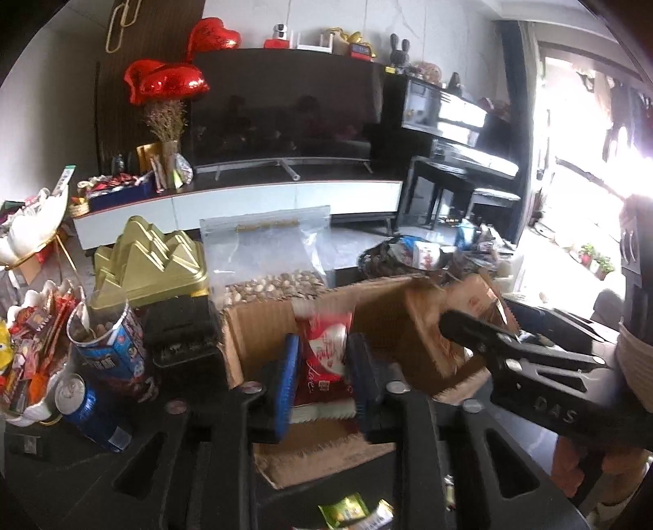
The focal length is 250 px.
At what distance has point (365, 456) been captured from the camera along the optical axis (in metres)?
0.194

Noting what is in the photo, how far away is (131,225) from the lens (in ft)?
0.885

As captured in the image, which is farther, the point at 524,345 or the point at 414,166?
the point at 414,166

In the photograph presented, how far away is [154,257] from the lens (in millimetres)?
295

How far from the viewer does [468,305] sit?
142 mm

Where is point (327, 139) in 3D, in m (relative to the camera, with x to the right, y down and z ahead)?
(0.023, -0.859, 1.394)

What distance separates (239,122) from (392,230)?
1.189m

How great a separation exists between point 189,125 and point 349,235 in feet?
3.780

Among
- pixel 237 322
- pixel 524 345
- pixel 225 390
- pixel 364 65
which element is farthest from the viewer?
pixel 364 65

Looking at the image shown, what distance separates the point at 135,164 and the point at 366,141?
4.830 ft

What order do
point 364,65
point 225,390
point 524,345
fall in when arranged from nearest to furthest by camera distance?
point 524,345 → point 225,390 → point 364,65

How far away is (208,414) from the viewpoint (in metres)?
0.066

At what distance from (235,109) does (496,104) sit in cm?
216.1

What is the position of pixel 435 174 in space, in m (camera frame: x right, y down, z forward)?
(0.862, -0.788, 1.675)

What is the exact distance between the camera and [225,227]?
13.29 inches

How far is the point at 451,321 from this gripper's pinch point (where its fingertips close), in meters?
0.076

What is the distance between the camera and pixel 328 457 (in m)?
0.139

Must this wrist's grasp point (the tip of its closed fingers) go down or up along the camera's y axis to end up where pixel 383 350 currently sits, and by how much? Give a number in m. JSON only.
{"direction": "down", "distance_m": 0.073}

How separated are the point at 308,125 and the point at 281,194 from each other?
503 millimetres

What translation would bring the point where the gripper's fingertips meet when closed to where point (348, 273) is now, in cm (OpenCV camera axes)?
(5.4, -4.3, 40.8)

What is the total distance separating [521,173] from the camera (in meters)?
1.487

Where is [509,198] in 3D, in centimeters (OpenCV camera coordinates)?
(149.9, -63.1, 153.3)

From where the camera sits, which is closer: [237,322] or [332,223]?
[237,322]

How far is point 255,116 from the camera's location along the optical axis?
116.8 cm

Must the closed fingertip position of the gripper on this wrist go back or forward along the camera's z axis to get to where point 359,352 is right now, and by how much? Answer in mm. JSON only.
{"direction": "back", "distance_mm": 29}

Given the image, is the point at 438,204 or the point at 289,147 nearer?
the point at 289,147

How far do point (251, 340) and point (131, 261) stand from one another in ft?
0.695
